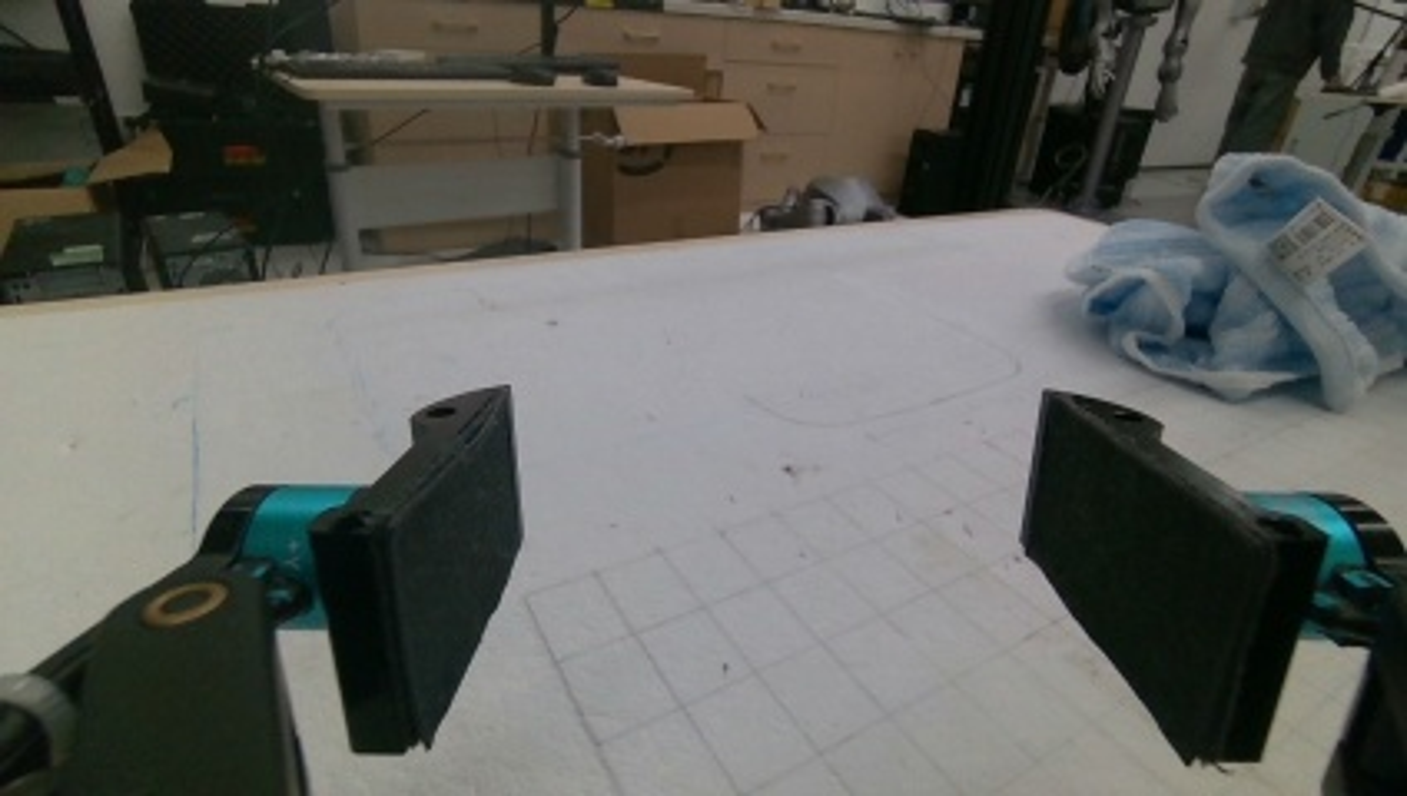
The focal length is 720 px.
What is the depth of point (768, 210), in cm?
260.1
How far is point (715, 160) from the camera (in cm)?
230.8
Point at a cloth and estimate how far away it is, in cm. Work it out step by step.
Location: (1229, 326)
Opposite edges: (1229, 395), (1252, 158)
Span in the image = sqrt((1252 - 1229)**2 + (395 - 158)**2) = 238 px
Real span ~ 10.9 cm
Distance = focal length * real span / span in the image = 720 * 10.9 / 238 = 33.0 cm
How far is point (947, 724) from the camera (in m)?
0.156
